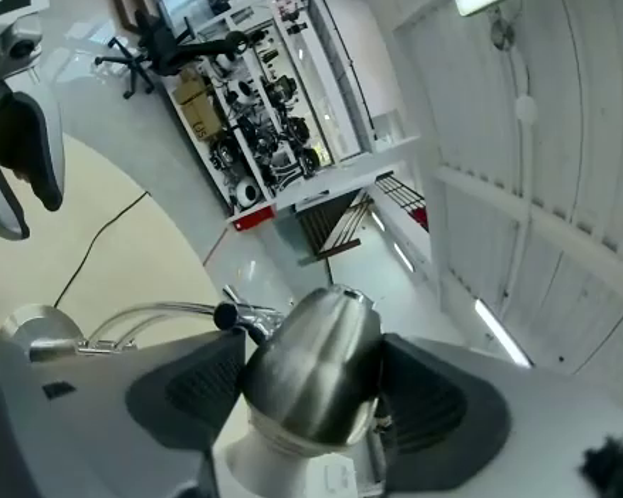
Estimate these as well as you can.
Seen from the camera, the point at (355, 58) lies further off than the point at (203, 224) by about 3.43 meters.
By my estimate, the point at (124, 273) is 0.39 meters from the camera.
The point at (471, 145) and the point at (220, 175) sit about 2.89 meters from each other.
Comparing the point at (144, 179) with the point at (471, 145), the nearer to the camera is the point at (144, 179).
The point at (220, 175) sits 2.22 meters from the camera.
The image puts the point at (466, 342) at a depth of 3.59 meters.
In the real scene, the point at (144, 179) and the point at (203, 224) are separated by 0.73 meters, point to point.
